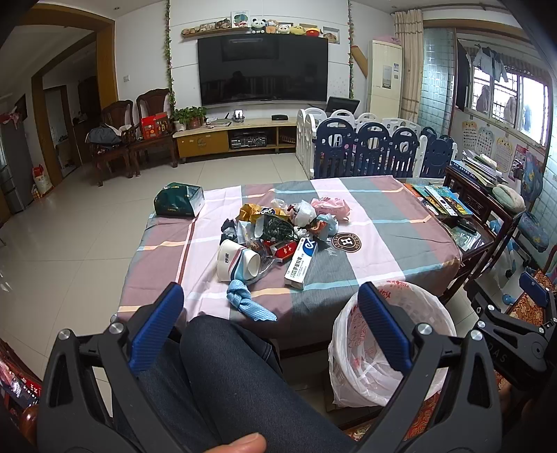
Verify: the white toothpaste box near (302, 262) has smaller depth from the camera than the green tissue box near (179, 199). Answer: Yes
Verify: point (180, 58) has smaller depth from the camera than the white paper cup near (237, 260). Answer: No
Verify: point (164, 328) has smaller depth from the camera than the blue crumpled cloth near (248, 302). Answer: Yes
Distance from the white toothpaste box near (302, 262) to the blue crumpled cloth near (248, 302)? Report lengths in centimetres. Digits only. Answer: 14.7
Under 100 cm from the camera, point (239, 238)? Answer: Yes
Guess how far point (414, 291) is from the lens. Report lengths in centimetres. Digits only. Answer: 38.1
